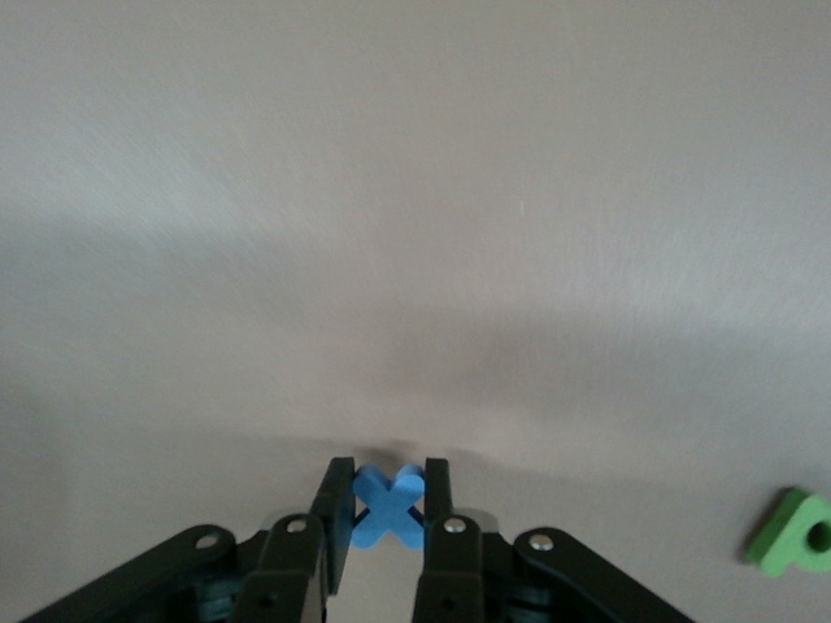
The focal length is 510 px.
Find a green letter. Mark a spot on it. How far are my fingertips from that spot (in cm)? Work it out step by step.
Where the fingertips would meet: at (388, 507), depth: about 16.4 cm
Green letter: at (792, 531), depth: about 17.0 cm
Ahead = object depth - fingertip depth = 17.0 - 16.4 = 0.6 cm
Right of the fingertips: about 13.7 cm
Down from the fingertips: about 1.1 cm
Straight-line distance = sqrt(ahead^2 + right^2 + down^2) = sqrt(0.6^2 + 13.7^2 + 1.1^2) = 13.8 cm
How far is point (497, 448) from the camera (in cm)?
17.4
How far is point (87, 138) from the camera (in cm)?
16.4
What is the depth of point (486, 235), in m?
0.168
